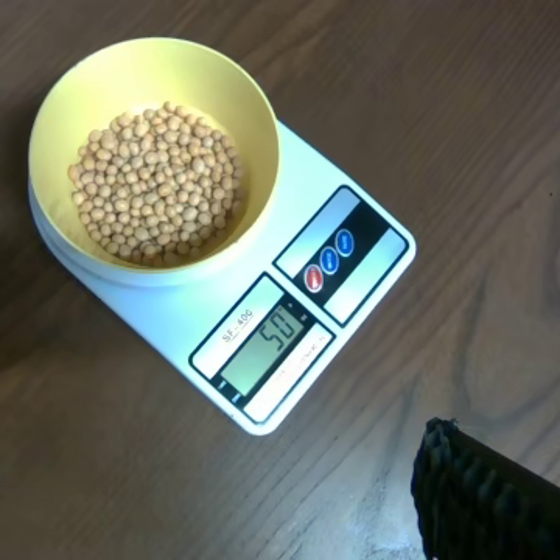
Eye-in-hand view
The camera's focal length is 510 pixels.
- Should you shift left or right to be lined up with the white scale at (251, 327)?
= right
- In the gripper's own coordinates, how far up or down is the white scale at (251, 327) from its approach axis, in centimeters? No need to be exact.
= down: 8
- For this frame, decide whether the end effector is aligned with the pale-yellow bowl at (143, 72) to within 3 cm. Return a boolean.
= False
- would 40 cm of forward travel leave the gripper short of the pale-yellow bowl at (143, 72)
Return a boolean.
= False
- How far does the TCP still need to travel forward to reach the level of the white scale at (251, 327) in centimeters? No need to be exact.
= 17
